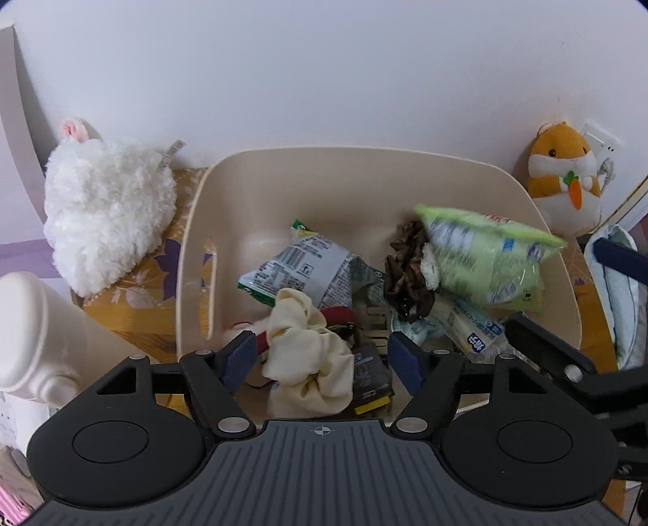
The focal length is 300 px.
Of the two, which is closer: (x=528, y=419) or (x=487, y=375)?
(x=528, y=419)

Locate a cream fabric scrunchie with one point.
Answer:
[308,356]

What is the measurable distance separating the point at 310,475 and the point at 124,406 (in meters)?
0.051

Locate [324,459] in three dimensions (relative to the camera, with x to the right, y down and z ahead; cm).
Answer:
(0.0, 3.7, 5.3)

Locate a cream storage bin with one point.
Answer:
(546, 259)

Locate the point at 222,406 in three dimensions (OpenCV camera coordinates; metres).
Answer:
(-0.027, 0.034, 0.070)

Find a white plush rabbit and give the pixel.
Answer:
(109, 210)

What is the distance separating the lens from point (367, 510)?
0.129 ft

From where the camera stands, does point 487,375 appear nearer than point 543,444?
No

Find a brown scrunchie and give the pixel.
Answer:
(407, 271)

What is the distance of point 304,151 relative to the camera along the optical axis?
238 millimetres

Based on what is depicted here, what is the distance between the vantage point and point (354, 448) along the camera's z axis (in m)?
0.056

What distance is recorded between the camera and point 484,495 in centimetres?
3.9

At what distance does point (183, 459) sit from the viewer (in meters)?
0.048

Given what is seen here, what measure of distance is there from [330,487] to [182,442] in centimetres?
3.3

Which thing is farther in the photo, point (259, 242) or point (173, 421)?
point (259, 242)

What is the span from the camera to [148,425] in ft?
0.184

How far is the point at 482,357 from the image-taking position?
8.17 inches

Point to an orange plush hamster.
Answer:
[565, 178]

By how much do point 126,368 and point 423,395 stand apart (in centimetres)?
9.4

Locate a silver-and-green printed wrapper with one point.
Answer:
[308, 267]

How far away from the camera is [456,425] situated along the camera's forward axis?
0.195 ft

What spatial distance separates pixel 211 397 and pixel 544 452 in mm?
84
